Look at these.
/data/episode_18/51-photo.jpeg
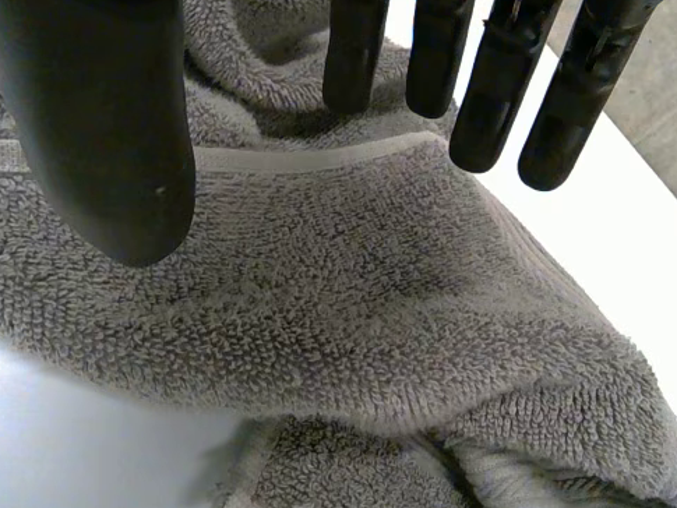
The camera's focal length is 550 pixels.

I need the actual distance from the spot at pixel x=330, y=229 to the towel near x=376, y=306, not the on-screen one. roughly 1.3 in
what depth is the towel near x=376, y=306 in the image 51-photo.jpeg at roughly 6.5 in
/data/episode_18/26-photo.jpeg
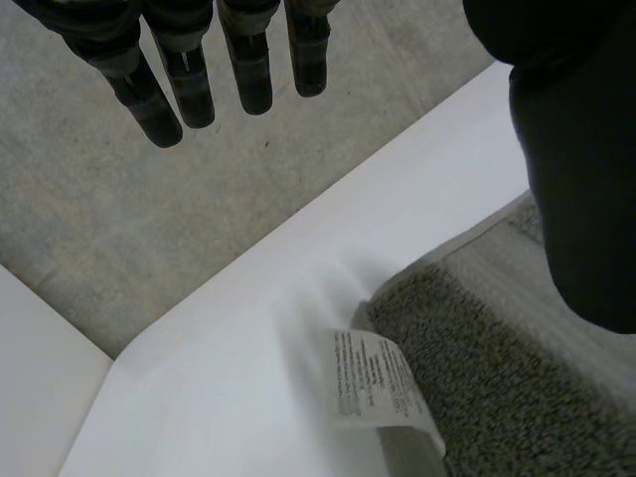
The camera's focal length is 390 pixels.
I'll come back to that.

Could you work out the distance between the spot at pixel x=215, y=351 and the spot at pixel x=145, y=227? roughly 10.1 in
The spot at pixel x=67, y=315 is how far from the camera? roughly 20.8 in
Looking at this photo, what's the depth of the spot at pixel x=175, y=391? roughly 13.0 in
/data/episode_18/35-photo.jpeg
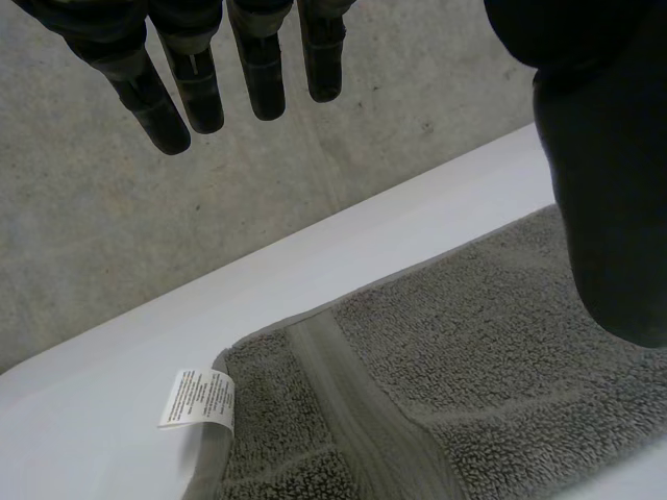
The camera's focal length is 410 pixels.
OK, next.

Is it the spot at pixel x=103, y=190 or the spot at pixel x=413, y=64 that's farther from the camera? the spot at pixel x=413, y=64
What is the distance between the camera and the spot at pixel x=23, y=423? roughly 15.2 in
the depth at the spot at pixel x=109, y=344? roughly 19.5 in
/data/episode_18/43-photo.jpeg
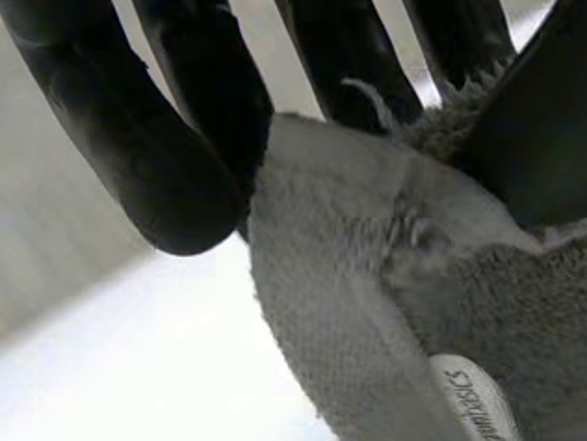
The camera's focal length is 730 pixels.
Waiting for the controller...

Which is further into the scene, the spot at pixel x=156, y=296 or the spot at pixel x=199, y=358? the spot at pixel x=156, y=296
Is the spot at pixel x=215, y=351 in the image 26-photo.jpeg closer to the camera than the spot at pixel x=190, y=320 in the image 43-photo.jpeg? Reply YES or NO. YES
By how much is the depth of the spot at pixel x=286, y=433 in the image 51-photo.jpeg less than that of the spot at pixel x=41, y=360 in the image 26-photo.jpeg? 10.2 in
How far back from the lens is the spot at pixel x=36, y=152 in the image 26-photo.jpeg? roughly 18.5 in
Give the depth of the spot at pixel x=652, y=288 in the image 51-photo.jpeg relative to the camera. roughly 17.7 in
